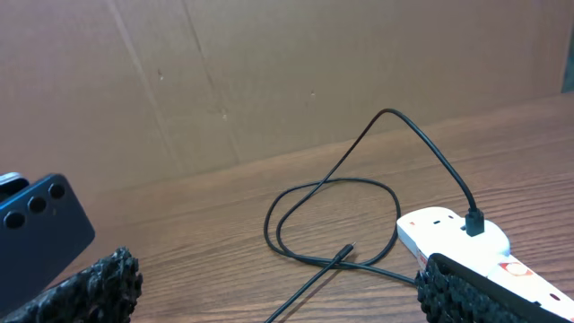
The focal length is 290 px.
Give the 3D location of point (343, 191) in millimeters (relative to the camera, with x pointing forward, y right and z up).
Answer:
(452, 91, -49)

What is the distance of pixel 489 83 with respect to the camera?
561mm

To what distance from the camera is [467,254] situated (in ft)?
0.76

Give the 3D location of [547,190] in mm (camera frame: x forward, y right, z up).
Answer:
(345, 315, -36)

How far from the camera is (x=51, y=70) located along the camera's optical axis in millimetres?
598

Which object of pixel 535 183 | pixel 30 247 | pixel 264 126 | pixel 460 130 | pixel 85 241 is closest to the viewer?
pixel 30 247

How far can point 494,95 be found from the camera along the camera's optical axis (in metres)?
0.57

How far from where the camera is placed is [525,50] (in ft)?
1.75

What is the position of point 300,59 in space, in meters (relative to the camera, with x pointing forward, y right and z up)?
(0.562, 0.030, 0.194)

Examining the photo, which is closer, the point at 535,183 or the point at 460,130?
the point at 535,183

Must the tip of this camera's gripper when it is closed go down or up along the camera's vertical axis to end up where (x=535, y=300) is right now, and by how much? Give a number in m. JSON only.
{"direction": "down", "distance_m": 0.067}

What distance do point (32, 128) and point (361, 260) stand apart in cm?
76.0

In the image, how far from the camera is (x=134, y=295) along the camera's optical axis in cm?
9.1

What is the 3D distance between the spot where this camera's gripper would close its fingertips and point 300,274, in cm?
25.3

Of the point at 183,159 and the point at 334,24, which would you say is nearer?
the point at 334,24

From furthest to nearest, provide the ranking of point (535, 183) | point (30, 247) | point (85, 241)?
1. point (535, 183)
2. point (85, 241)
3. point (30, 247)

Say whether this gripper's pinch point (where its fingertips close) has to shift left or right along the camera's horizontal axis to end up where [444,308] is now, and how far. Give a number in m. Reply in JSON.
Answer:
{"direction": "right", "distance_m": 0.047}

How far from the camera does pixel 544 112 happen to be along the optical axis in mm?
510

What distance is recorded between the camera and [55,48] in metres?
0.58

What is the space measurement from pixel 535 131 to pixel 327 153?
34.2cm

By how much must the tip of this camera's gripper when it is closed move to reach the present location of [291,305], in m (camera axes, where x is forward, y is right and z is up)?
(0.200, 0.008, -0.113)

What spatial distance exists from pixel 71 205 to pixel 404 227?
0.32 metres

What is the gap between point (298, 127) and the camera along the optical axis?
61.9 cm

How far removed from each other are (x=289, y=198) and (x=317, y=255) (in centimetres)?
14.2

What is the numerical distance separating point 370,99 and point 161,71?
1.398 ft

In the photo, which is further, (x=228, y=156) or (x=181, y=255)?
(x=228, y=156)

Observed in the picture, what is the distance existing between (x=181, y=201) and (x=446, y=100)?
1.839ft
